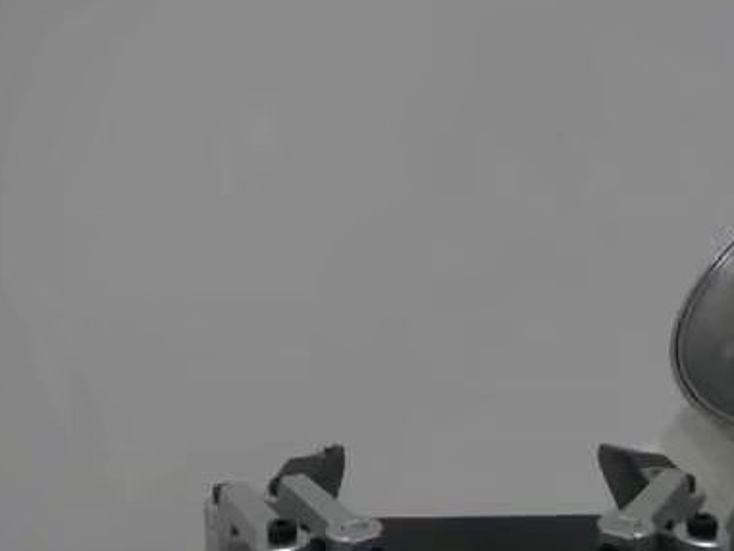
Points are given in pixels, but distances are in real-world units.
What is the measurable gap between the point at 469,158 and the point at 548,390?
0.23 m

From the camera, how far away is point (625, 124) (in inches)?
20.89

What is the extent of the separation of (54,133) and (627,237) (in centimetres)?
50.6

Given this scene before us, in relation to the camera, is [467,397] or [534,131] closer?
[534,131]

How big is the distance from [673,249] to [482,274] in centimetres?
17.4

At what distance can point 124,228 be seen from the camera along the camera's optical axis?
23.14 inches

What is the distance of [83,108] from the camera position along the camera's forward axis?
57.1 centimetres

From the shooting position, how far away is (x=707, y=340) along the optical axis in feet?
1.06

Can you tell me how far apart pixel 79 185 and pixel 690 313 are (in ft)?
1.66

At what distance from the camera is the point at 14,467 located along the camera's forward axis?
2.094 feet

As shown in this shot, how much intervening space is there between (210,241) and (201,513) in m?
0.27

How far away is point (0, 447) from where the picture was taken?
636 mm

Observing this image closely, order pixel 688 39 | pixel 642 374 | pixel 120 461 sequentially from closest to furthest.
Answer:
pixel 688 39
pixel 642 374
pixel 120 461

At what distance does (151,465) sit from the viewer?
626mm

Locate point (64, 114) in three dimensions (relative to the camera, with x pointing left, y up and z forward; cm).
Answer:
(25.4, 13.5, 57.4)

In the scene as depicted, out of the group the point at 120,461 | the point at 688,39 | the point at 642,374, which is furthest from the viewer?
the point at 120,461

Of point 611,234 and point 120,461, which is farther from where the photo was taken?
point 120,461

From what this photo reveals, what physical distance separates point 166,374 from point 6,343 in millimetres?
147

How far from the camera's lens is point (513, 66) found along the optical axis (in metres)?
0.53

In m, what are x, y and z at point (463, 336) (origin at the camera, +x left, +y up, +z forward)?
(-0.090, -0.056, 0.577)

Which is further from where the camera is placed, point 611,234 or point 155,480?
point 155,480

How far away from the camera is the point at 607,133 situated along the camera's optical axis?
21.01 inches

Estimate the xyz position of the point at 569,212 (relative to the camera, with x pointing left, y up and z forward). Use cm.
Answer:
(-18.0, 5.6, 54.9)
